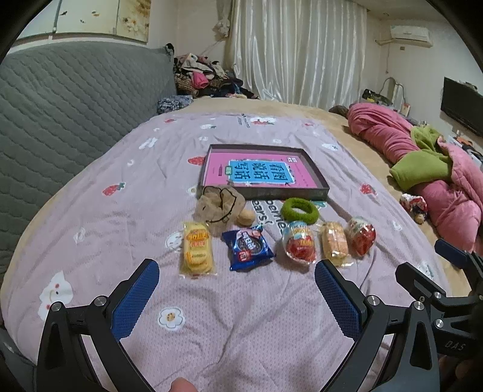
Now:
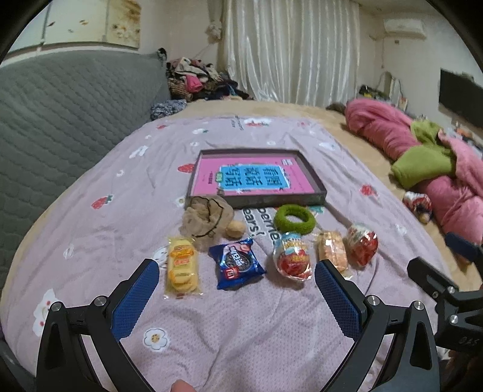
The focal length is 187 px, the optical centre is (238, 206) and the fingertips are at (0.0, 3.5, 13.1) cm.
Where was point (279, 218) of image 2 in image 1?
[286, 209]
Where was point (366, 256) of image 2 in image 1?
[364, 246]
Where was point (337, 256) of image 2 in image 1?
[338, 244]
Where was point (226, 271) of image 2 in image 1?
[239, 253]
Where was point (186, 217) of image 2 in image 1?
[199, 205]
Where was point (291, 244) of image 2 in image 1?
[298, 230]
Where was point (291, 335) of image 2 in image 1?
[299, 313]
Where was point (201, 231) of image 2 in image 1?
[215, 218]
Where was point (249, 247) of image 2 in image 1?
[260, 233]
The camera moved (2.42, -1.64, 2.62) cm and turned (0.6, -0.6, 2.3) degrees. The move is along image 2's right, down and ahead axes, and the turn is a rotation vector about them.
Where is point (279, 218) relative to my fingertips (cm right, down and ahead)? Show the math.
In image 1: (286, 209)
Lens distortion: small
Corrected for the turn = (286, 209) rotated by (-0.6, 0.6, -2.3) degrees = (288, 209)
Shift in x = 288 - 279 = 9 px, too small to triangulate
Depth ≈ 33.5 cm
Right of the camera ≈ 7.5 cm
Down from the camera ≈ 2.2 cm
Offset = (right, down, depth) - fingertips = (7.5, 2.2, 33.5) - (0.0, 3.5, 13.1) = (7.5, -1.3, 20.4) cm
If I closed now, would that point be between the fingertips? no
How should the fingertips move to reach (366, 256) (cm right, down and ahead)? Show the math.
In image 1: (364, 246)
Lens distortion: too large to triangulate
Depth ≈ 24.9 cm
Right of the camera ≈ 21.1 cm
Down from the camera ≈ 8.3 cm
Offset = (right, down, depth) - fingertips = (21.1, 8.3, 24.9) - (0.0, 3.5, 13.1) = (21.1, 4.8, 11.8) cm
If I closed now, would that point be between the fingertips? no
